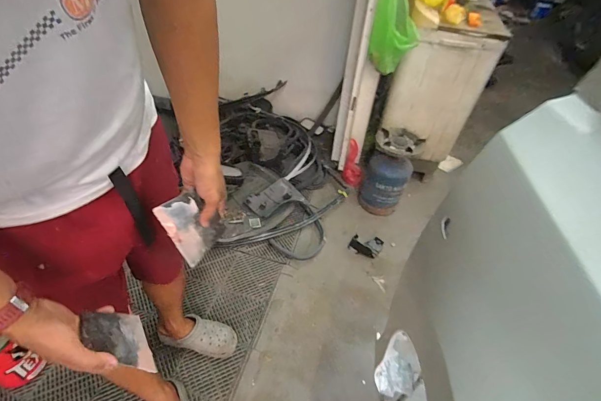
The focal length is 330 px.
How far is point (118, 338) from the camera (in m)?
0.507
